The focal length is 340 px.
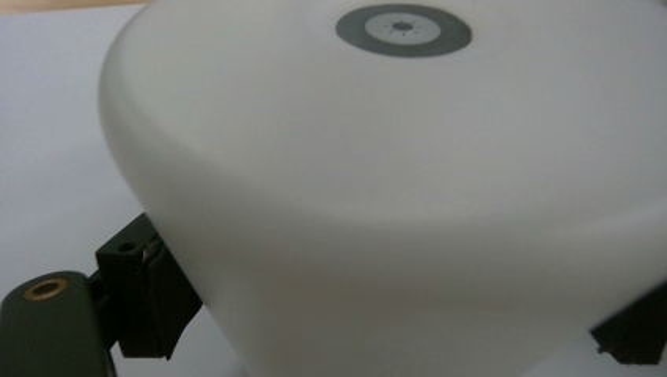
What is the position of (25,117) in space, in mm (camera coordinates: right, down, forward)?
(-179, -42, 197)

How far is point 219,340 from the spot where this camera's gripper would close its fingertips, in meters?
0.085

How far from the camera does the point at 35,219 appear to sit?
0.517 feet

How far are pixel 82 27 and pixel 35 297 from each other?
32.0 cm

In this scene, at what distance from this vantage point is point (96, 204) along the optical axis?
170mm

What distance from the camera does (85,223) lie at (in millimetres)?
162

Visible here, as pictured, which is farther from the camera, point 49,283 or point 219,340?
point 219,340

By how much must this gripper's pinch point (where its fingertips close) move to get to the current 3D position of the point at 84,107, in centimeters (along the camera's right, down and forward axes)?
(-16.7, -5.9, 10.1)

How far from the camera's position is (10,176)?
169 millimetres

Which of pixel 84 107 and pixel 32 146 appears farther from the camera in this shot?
pixel 84 107

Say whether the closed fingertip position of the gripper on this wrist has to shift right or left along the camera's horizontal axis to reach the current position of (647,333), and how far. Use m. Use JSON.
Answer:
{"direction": "right", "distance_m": 0.040}

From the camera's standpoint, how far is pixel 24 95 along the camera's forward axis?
0.685 ft

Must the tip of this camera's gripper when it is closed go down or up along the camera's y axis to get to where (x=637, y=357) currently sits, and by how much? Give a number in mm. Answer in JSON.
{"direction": "down", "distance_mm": 20}

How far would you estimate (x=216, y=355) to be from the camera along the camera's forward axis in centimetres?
13.8

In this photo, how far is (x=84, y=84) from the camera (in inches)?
9.04

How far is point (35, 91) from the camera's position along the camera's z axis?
213 millimetres

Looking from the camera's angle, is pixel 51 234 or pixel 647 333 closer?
pixel 647 333

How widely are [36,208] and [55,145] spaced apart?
0.149ft

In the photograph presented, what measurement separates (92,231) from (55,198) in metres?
0.028

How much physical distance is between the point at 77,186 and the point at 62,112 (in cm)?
6.5

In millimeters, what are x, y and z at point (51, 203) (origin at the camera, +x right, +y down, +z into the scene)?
(-137, 7, 165)

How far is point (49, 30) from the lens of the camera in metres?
0.263

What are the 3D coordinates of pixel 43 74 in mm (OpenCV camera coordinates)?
(-194, -76, 226)

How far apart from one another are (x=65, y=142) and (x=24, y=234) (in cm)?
6.4

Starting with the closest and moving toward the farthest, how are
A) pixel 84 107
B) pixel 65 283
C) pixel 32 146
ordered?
pixel 65 283 → pixel 32 146 → pixel 84 107

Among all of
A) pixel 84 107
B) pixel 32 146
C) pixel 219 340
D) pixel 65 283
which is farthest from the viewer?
pixel 84 107
